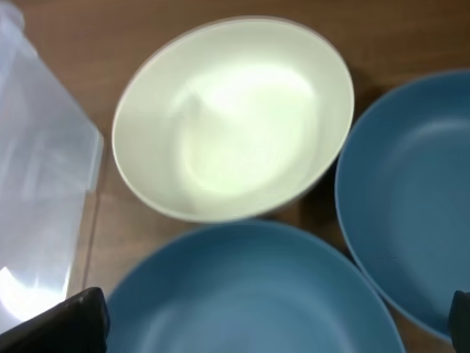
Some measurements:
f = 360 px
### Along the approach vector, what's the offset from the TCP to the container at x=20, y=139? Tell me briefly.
About 15.6 cm.

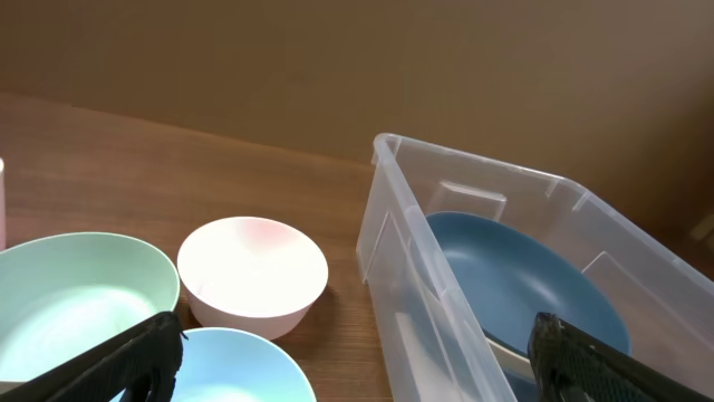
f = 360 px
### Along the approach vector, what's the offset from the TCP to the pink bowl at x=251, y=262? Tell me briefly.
About 21.2 cm.

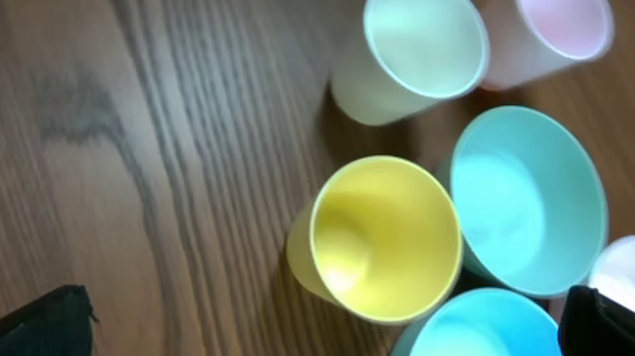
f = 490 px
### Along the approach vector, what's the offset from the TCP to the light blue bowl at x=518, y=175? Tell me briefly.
About 24.6 cm.

